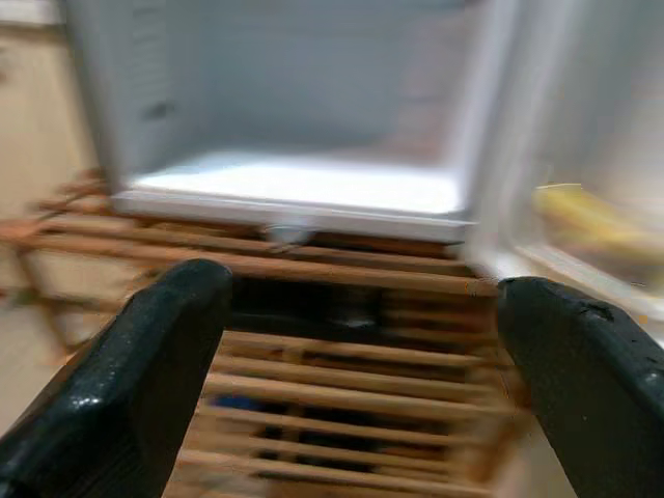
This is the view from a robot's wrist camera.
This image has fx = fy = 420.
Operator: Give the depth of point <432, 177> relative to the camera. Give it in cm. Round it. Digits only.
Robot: 49
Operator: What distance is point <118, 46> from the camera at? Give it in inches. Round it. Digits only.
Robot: 15
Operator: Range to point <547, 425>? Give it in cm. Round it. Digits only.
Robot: 8
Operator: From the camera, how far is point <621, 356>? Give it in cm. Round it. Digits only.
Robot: 6
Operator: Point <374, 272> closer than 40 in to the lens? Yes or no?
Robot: yes
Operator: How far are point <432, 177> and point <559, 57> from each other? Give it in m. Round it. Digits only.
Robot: 0.22
